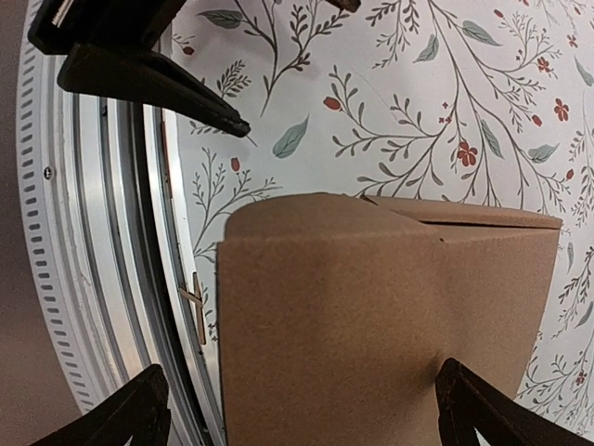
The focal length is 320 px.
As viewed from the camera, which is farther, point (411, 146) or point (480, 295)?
point (411, 146)

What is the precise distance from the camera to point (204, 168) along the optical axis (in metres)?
0.19

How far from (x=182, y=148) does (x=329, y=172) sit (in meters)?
0.10

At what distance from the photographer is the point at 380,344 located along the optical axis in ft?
0.28

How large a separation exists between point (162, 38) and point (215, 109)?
0.410ft

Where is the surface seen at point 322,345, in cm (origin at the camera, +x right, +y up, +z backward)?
(0.6, -3.3, -7.9)

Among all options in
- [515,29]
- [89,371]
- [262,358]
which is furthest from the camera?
[89,371]

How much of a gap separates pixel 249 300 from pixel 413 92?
16.6 cm

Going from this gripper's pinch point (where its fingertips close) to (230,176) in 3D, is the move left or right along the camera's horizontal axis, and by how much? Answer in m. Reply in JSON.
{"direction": "left", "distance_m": 0.043}

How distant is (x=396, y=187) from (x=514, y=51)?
0.454ft

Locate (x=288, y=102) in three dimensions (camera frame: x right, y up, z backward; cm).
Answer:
(-0.6, 7.2, -18.4)

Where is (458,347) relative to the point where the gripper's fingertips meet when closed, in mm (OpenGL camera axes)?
(57, 7, -7)

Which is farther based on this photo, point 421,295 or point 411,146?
point 411,146

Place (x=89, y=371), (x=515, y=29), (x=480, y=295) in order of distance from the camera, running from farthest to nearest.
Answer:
(x=89, y=371), (x=515, y=29), (x=480, y=295)

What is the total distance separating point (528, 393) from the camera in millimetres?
196

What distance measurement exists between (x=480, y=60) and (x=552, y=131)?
7.5 centimetres

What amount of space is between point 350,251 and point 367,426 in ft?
0.21

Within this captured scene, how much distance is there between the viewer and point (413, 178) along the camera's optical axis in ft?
0.60

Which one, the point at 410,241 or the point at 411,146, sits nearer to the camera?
the point at 410,241

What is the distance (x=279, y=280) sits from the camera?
7.4cm

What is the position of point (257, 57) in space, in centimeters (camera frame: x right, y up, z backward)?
(-2.6, 10.4, -18.2)

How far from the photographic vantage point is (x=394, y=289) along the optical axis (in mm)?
84

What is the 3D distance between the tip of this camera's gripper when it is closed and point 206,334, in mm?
147

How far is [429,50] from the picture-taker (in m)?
0.17

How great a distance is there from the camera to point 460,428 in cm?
7.5

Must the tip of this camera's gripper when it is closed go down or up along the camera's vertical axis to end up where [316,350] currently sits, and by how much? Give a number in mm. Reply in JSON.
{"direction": "up", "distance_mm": 18}

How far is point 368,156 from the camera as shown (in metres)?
0.18
